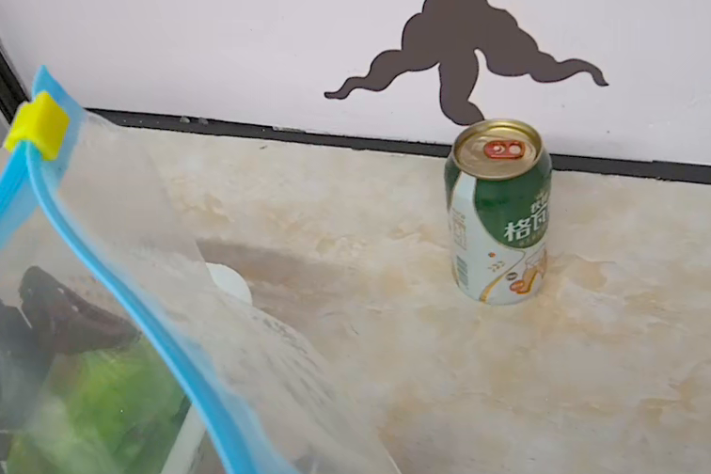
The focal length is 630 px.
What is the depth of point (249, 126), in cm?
70.2
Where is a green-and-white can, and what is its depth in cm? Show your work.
Position in the image: (499, 167)
Opposite edges: (498, 119), (498, 304)
Size in the image = 304 − 119 = 185 px
Physical size ≈ 11.8 cm
Distance = focal length × physical size ÷ size in the image = 630 × 11.8 ÷ 185 = 40.2 cm
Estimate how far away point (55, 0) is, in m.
0.714
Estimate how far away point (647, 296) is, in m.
0.432
